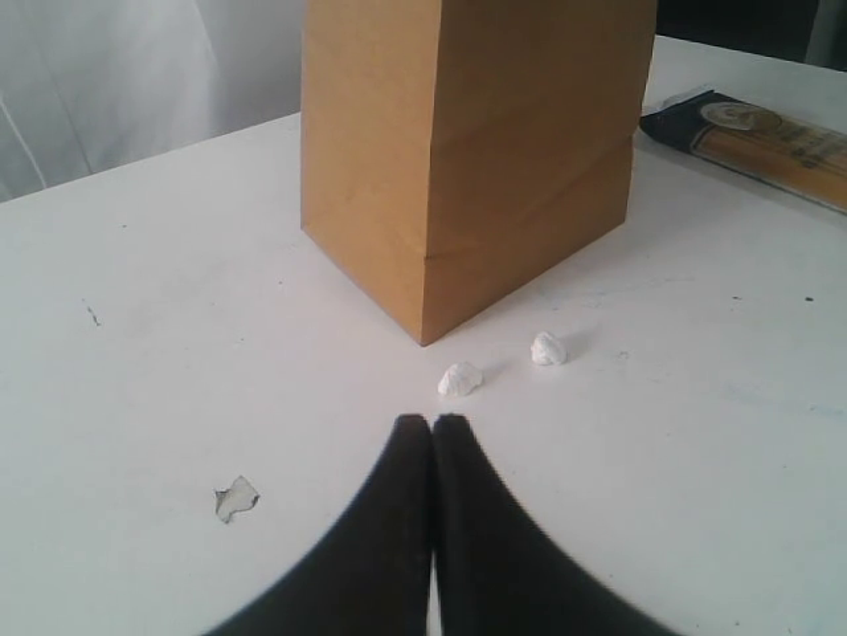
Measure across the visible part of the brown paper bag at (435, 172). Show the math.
Actual span ≈ 23.2 cm
Opposite edges: (303, 172), (629, 172)
Span in pixels = 629 − 303 = 326 px
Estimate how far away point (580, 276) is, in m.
0.460
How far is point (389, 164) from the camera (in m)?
0.364
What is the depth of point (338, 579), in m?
0.068
